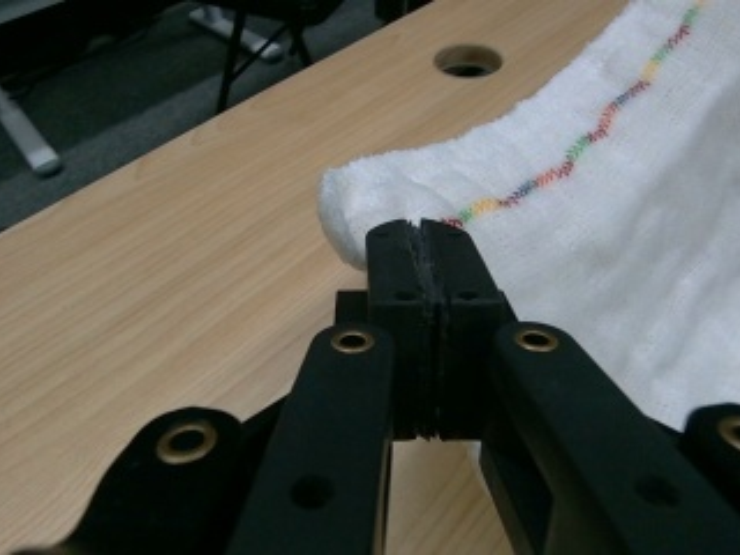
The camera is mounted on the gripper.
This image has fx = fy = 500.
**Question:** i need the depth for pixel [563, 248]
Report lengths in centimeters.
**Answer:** 16

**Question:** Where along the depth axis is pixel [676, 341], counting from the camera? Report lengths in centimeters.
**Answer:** 18

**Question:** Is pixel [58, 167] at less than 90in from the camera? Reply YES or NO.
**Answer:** YES

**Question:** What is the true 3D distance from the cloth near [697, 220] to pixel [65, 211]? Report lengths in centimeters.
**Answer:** 32

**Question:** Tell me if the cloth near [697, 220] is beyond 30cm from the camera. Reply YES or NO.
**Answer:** NO

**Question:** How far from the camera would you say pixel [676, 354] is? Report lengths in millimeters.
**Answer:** 179

